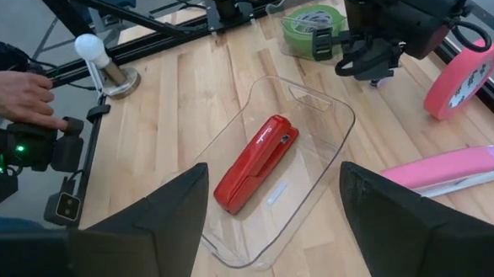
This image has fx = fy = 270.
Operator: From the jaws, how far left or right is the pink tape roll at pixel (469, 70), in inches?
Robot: right: 10.7 in
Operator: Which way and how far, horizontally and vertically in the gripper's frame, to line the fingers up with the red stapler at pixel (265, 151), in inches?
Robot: right: 0.5 in, down: 5.0 in
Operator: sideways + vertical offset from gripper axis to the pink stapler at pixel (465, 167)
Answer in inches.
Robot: right: 9.8 in, down: 4.1 in
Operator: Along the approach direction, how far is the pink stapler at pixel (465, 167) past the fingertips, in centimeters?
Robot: 19.3 cm
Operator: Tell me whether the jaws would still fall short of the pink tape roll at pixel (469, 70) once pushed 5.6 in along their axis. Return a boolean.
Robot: true
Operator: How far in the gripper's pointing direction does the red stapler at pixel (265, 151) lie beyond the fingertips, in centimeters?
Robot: 28.5 cm
